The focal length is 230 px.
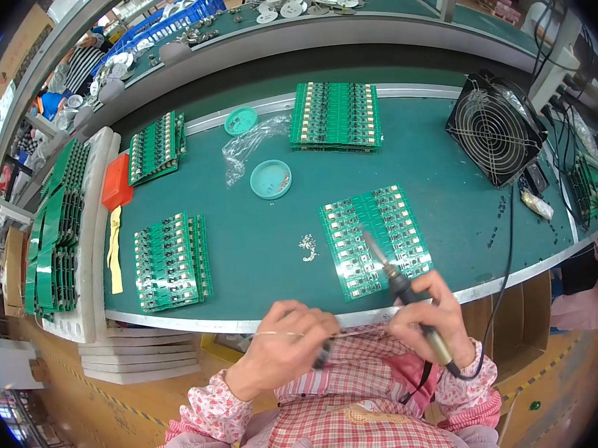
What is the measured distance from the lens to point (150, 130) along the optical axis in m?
0.41

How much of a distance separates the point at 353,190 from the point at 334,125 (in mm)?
110

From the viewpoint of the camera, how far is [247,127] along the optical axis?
40.1 cm

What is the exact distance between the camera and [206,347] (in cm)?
85.8

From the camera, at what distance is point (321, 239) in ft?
1.05

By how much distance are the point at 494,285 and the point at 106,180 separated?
2.648 feet

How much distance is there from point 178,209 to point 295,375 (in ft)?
1.10

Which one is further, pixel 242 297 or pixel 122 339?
pixel 122 339

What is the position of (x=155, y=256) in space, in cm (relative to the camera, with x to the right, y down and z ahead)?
(-23.7, 5.3, 32.5)

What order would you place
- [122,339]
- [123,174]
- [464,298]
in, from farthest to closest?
1. [122,339]
2. [123,174]
3. [464,298]

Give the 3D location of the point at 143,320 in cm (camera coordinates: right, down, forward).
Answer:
(-29.3, 17.9, 33.1)

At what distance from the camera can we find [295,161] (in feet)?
1.20

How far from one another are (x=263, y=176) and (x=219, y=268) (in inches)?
6.46

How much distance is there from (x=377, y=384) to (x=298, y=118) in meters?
0.48

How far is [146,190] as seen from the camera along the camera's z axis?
16.27 inches

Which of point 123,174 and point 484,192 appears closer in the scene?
point 484,192

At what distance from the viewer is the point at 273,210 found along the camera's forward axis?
348mm

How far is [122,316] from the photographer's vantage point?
0.34 meters

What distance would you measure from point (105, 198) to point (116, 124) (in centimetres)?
32.4

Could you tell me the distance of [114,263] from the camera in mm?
374

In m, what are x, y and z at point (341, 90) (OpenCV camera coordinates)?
(0.076, -0.239, 0.357)

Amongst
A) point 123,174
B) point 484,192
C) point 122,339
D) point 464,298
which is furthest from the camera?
point 122,339

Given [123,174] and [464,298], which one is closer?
[464,298]
